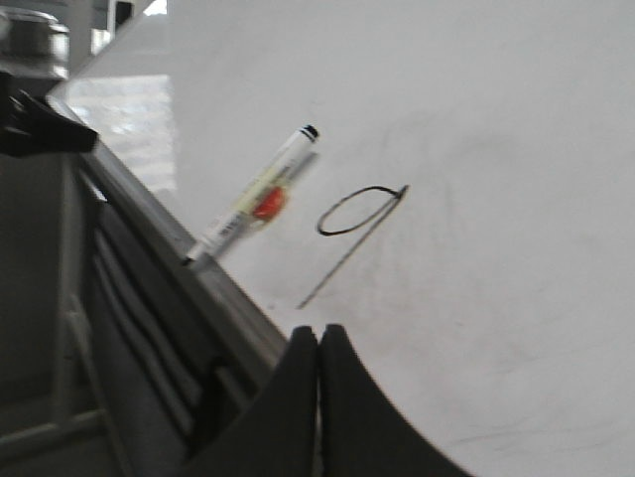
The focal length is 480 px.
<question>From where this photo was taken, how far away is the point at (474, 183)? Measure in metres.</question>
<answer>Roughly 0.298 m.</answer>
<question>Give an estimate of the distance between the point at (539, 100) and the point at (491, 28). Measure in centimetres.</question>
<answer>Roughly 8.8 cm.</answer>
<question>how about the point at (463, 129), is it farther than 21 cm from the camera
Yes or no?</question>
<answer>Yes.</answer>
